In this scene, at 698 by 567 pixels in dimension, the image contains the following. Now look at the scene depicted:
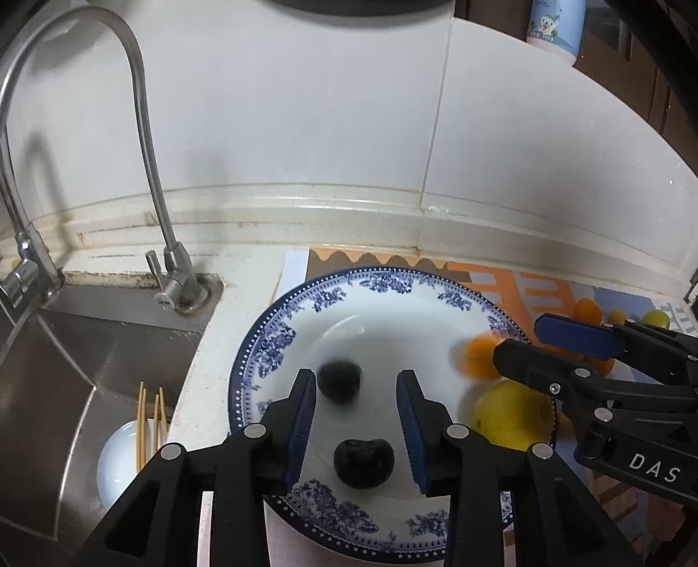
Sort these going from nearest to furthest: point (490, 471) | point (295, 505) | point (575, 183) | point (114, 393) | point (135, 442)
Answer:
1. point (490, 471)
2. point (295, 505)
3. point (135, 442)
4. point (114, 393)
5. point (575, 183)

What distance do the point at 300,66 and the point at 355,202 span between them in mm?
144

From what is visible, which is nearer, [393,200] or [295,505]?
[295,505]

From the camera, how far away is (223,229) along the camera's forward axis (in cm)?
28.4

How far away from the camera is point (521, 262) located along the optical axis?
299mm

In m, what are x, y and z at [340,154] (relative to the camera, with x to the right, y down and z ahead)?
(-0.009, -0.120, 0.250)

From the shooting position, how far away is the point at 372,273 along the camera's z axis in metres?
0.242

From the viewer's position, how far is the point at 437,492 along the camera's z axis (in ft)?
0.191

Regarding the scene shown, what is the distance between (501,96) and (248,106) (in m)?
0.229

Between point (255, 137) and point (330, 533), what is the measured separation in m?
0.300

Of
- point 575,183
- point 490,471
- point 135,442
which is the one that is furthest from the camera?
point 575,183

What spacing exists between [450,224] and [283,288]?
17.5 cm

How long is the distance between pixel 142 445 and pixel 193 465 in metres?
0.138

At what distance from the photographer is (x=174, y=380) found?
18.1 cm

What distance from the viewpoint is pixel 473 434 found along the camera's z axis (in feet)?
0.226

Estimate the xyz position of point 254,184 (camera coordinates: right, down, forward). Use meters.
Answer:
(-0.095, -0.101, 0.269)

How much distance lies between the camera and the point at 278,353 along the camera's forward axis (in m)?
0.179

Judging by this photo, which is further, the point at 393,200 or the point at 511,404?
the point at 393,200

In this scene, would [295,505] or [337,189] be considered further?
[337,189]

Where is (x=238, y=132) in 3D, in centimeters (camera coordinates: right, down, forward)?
(-10.5, -14.4, 23.2)

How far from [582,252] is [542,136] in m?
0.165

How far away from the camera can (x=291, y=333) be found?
0.634 feet

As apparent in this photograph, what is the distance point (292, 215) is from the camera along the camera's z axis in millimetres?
277
